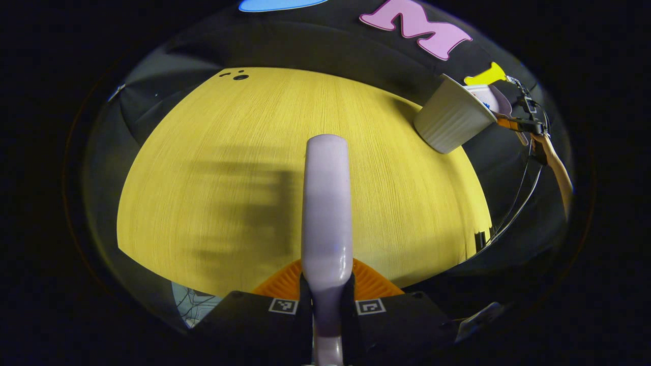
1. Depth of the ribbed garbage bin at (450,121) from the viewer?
11.6 inches.
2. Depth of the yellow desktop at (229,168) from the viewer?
9.4 inches.
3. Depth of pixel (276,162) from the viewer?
10.4 inches.
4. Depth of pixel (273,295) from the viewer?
3.0 inches.
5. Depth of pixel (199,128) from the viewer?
10.0 inches.
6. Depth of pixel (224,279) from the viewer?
6.4 inches.
